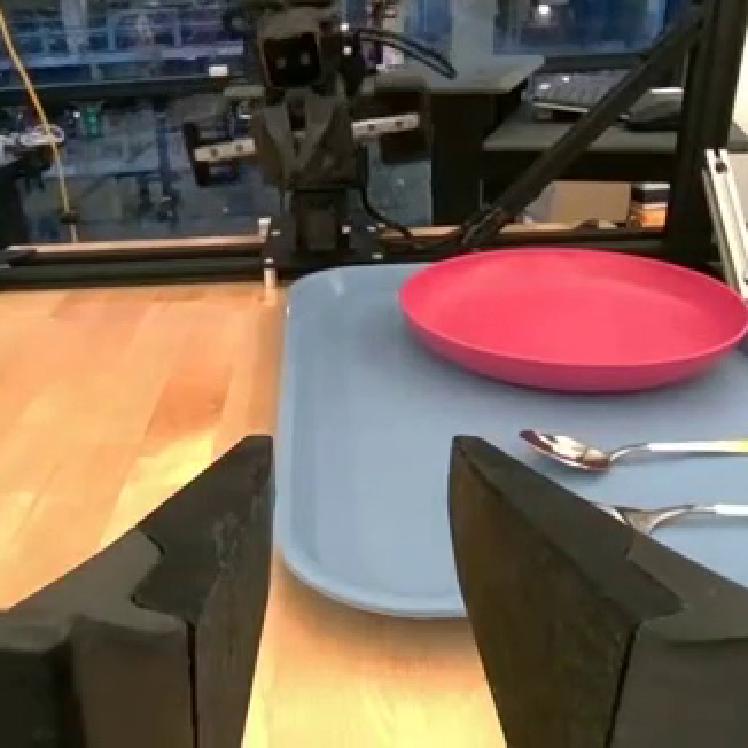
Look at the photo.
Query: The tray seen at column 356, row 430 closer than 8 inches to the fingertips?
Result: no
